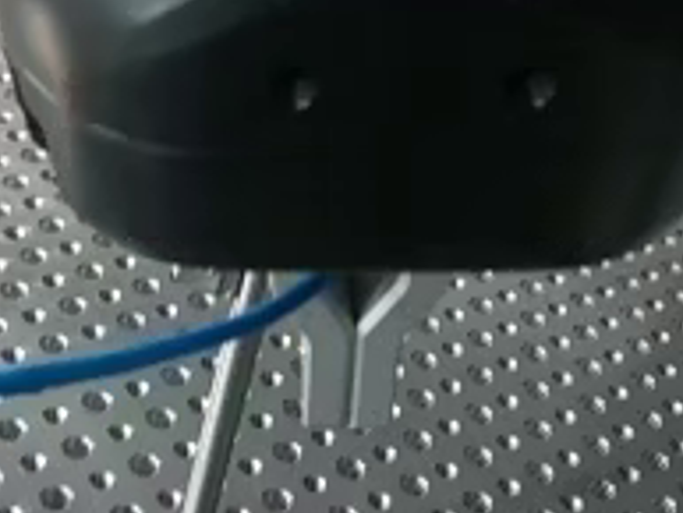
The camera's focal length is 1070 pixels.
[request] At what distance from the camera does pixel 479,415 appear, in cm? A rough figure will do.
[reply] Looks like 36 centimetres.
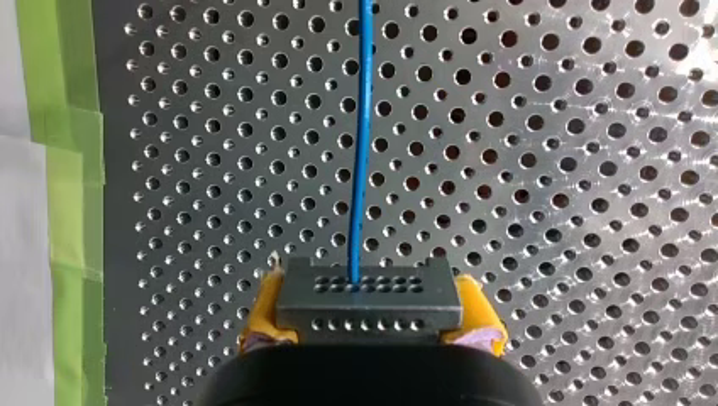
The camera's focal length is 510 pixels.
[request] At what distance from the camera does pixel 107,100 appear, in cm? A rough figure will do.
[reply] Looks like 31 centimetres.
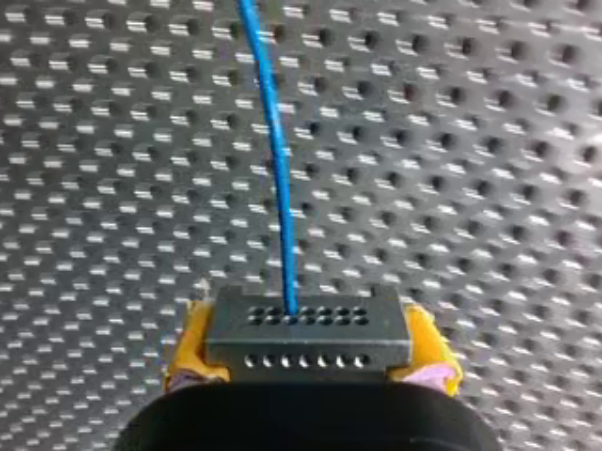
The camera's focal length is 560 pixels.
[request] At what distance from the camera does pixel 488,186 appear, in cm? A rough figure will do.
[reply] Looks like 26 centimetres.
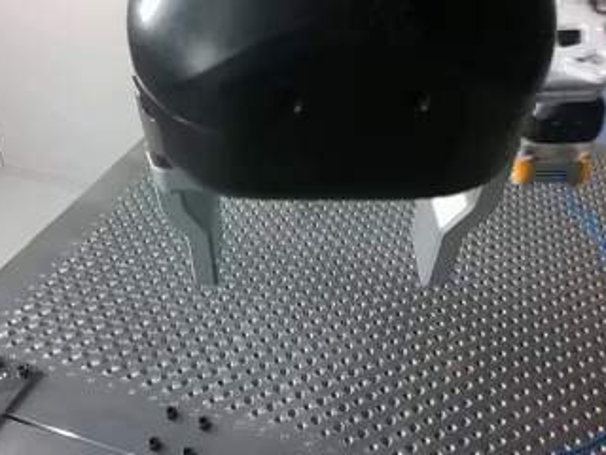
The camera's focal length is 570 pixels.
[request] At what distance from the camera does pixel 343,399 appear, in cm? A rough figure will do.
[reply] Looks like 50 centimetres.
